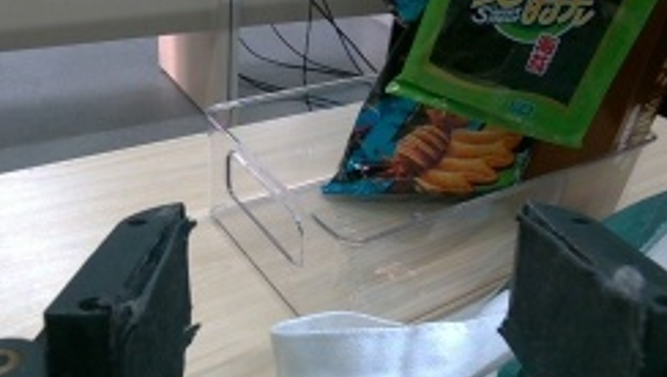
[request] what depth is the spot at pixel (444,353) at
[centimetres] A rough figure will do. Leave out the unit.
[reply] 18
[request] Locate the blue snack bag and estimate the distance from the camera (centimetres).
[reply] (403,132), 39 centimetres
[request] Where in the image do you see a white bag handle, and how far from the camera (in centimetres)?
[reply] (384,356), 19 centimetres
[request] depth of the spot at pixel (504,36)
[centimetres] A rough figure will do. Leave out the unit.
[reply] 32
